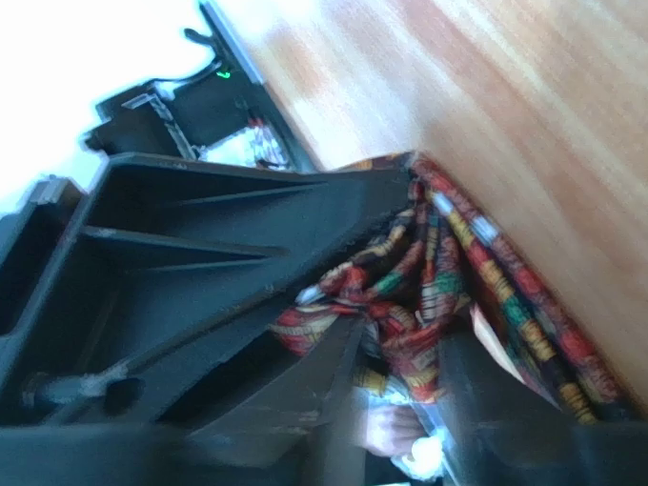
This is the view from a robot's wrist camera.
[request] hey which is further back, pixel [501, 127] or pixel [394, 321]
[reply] pixel [394, 321]
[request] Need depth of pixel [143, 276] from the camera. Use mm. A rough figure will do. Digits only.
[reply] 159
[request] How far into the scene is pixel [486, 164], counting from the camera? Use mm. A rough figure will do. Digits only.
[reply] 110
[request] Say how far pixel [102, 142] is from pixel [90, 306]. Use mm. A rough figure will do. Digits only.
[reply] 393
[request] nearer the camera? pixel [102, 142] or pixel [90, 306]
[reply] pixel [90, 306]
